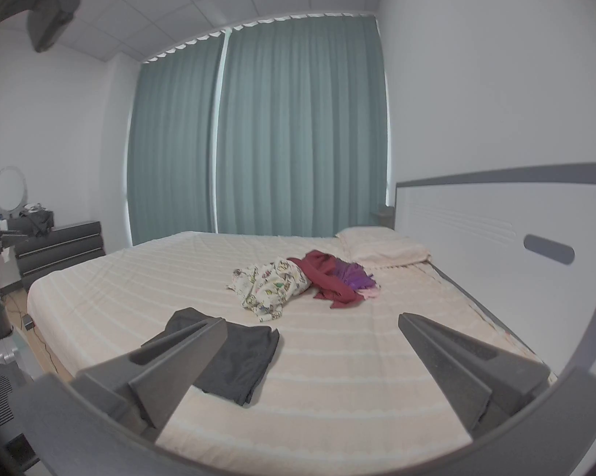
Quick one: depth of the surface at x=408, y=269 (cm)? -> 82.8 cm
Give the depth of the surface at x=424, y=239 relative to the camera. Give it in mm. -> 887 mm
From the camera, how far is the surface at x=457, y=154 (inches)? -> 22.5 in
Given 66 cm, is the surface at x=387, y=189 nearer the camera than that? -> no
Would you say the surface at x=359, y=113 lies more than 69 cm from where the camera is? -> yes
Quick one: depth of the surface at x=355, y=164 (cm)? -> 166.7 cm
